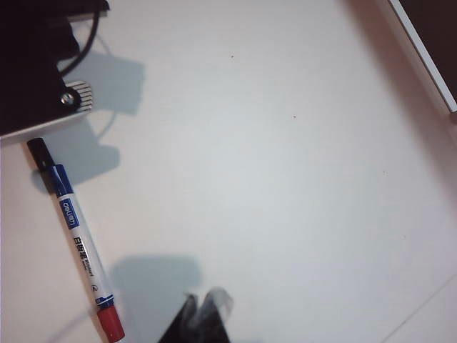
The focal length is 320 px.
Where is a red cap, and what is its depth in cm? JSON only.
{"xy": [111, 325], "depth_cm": 30.0}
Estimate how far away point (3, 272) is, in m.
0.29
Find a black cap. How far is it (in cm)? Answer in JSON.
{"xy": [37, 146], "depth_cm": 31.8}
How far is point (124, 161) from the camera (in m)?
0.35
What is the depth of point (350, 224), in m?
0.44
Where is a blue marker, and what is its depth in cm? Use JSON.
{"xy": [51, 171], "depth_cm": 31.7}
